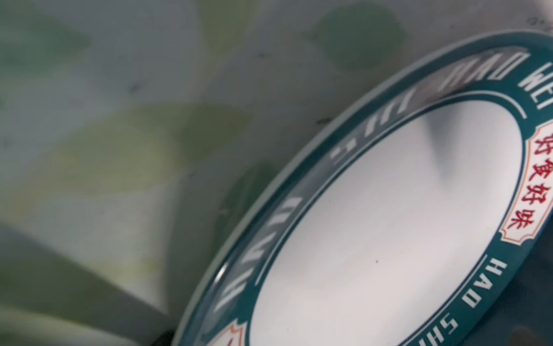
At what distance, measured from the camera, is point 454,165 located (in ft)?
0.38

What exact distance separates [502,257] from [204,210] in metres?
0.16

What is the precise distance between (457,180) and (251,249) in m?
0.09

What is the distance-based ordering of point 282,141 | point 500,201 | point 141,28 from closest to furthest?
point 141,28 < point 282,141 < point 500,201

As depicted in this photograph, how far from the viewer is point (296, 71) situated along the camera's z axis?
7.3 cm

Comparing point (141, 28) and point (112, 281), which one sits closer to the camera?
point (141, 28)

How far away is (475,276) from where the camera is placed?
0.17 meters

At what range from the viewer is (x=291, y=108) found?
3.06 inches

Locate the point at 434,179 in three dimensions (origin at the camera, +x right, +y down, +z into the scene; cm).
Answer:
(5.8, 0.2, 11.4)

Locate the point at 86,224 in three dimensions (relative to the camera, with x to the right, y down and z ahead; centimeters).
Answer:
(-3.5, 0.9, 7.4)

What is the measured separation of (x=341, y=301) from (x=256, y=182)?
6.4 cm

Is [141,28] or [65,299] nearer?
[141,28]

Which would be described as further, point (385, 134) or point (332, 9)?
point (385, 134)

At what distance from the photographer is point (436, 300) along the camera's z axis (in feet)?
0.55

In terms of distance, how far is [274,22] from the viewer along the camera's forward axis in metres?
0.07

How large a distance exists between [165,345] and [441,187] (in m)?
0.10

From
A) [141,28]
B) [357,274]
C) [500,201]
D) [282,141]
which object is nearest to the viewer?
[141,28]

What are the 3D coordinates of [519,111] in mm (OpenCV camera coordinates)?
(93, -21, 110)

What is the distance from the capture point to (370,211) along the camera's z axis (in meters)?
0.11

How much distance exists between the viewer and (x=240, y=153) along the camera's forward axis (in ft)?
0.26

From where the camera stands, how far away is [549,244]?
188 millimetres

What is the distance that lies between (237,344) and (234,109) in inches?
2.54

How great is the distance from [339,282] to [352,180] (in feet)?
0.14
